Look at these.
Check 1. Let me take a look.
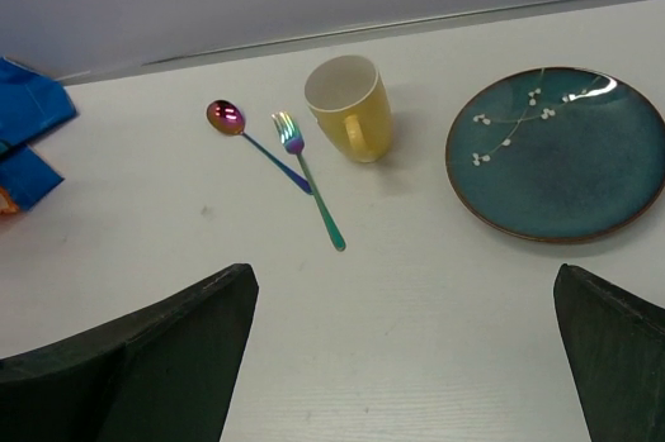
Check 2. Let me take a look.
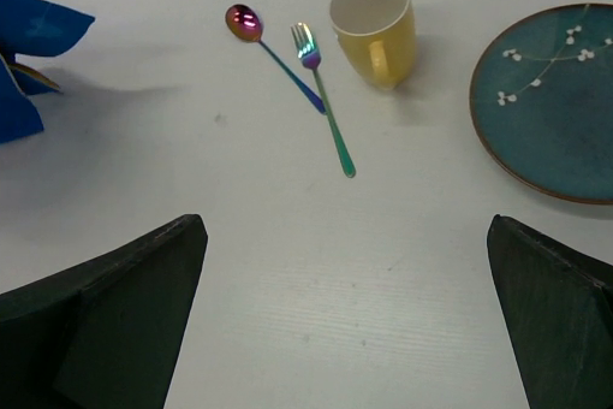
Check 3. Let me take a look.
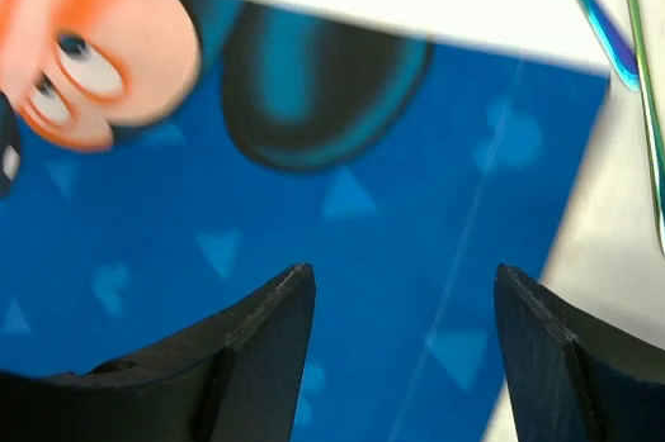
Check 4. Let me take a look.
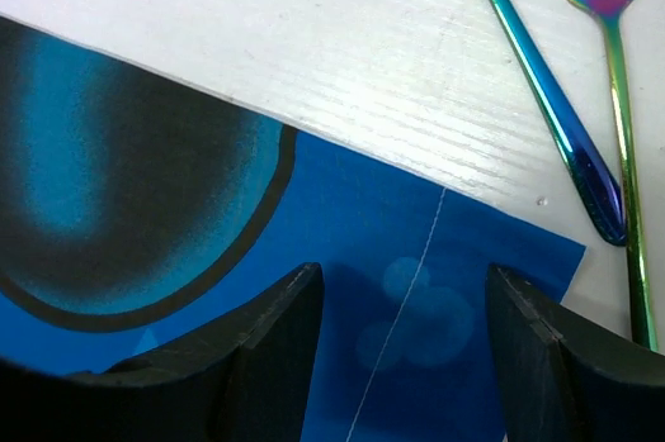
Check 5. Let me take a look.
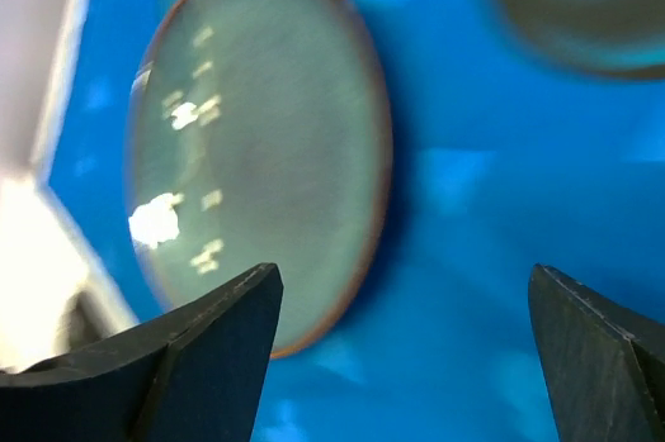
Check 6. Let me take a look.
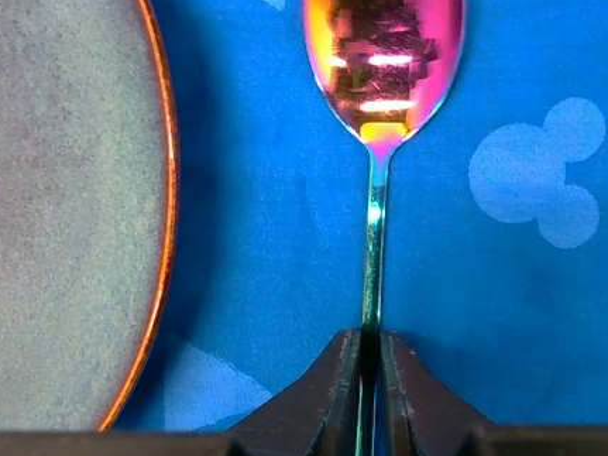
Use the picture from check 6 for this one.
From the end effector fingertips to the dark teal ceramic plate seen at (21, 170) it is 11 centimetres.
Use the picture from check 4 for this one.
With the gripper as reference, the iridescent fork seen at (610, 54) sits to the right.
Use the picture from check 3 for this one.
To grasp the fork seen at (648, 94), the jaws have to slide right.
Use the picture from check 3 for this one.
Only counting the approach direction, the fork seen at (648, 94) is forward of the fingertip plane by 12 centimetres.
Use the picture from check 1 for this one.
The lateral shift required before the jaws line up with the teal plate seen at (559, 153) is 16 centimetres to the right.
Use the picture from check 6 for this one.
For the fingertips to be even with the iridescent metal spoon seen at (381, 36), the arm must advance 4 centimetres.
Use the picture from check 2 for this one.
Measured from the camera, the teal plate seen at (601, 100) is 44 centimetres away.
